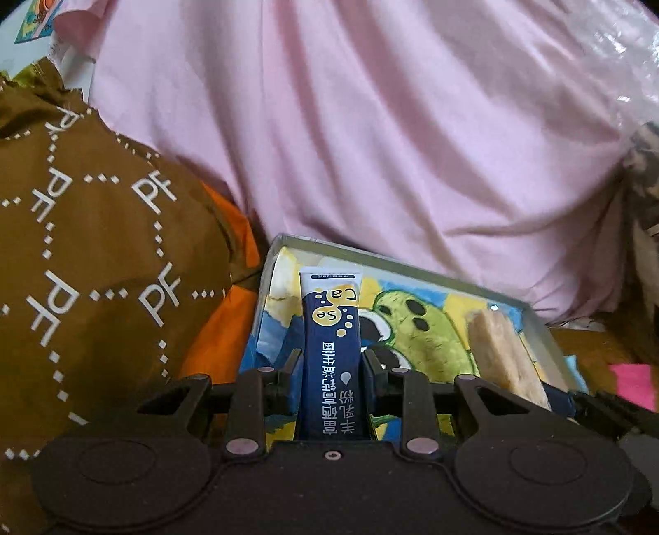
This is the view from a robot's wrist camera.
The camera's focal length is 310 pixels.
The spot at pixel (437, 203) and the navy sachet at (332, 350) sit about 9.4 in from each other.
Along the camera's viewing axis, the navy sachet at (332, 350) is 5.7 in out.
The range from the camera to the spot at pixel (107, 269) is 5.1 in.
The distance separating the spot at pixel (352, 124) and the spot at pixel (104, 376) is roughly 11.5 in.
Behind the spot at pixel (219, 299), at a greater camera distance, sits the spot at pixel (437, 203), by 3.7 in.
Measured from the camera, the spot at pixel (153, 73) is 8.7 in away.
Looking at the spot at pixel (303, 192) and the spot at pixel (104, 376), the camera sits closer to the spot at pixel (104, 376).
